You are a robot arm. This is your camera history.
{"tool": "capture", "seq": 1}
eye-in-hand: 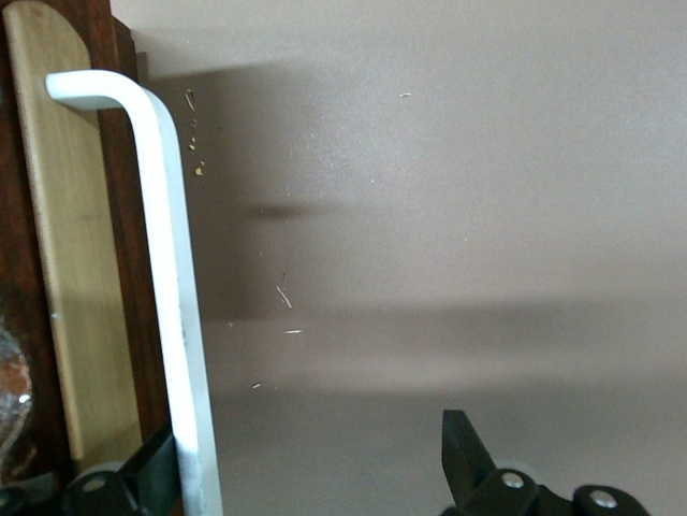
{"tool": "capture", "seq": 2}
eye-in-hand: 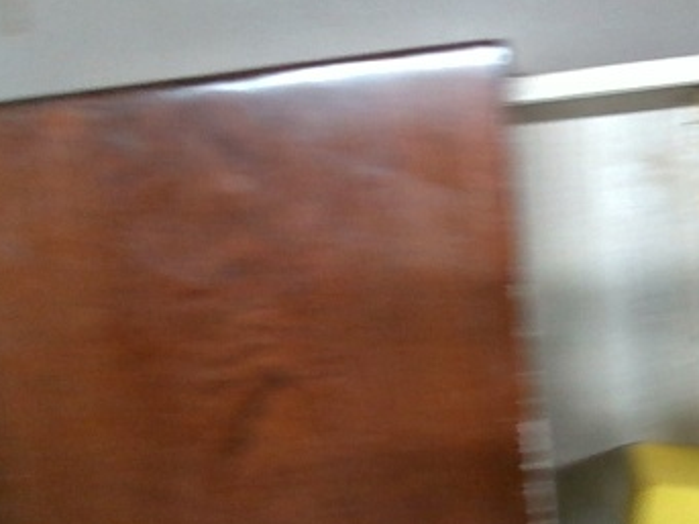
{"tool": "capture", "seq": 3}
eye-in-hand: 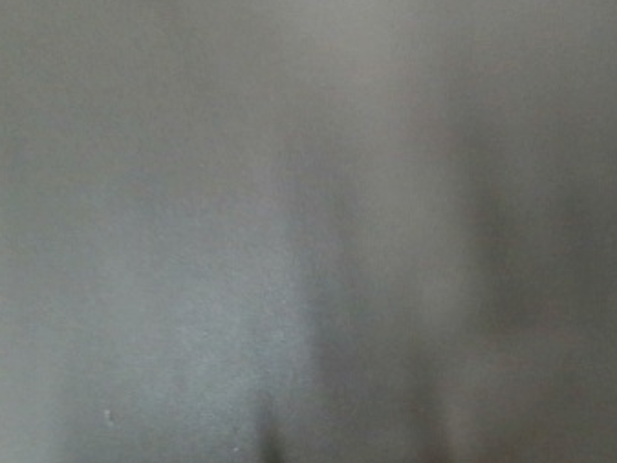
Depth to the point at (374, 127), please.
31.4 centimetres.

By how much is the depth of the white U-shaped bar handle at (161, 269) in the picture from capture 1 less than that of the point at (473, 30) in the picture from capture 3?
18.7 centimetres.

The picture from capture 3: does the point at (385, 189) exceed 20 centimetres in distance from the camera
Yes.

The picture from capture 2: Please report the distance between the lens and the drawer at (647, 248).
34.6 centimetres.

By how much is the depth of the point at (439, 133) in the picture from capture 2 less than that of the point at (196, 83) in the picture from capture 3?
4.2 centimetres.

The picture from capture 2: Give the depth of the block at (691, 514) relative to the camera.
30.5 centimetres.

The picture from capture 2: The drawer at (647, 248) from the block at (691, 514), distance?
11.8 centimetres.

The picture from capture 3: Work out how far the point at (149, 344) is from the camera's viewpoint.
31.8 centimetres.

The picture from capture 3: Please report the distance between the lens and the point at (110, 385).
31.8 centimetres.

